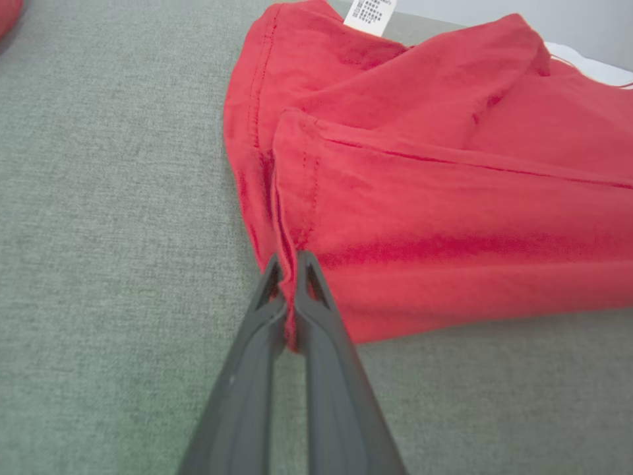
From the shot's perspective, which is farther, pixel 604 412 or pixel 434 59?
pixel 434 59

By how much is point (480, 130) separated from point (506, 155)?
0.068ft

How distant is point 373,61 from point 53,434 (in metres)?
0.239

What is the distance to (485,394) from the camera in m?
0.122

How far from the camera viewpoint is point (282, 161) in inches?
5.37

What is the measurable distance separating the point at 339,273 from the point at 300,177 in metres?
0.043

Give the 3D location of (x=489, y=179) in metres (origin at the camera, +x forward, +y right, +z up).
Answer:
(0.160, 0.082, 0.027)

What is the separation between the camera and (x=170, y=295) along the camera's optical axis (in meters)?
0.112

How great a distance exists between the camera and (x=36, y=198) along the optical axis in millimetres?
116

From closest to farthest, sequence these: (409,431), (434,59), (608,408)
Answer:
(409,431) < (608,408) < (434,59)

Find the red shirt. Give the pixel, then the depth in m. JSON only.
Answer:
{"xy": [458, 217], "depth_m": 0.144}

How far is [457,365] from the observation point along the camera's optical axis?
0.125 meters

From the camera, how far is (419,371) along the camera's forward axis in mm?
120

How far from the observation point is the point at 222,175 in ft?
0.464

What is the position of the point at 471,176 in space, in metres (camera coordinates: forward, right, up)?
(0.159, 0.073, 0.029)

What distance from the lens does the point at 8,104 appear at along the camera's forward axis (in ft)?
0.451

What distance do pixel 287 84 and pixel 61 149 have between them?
11.6cm

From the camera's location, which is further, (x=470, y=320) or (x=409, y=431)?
(x=470, y=320)
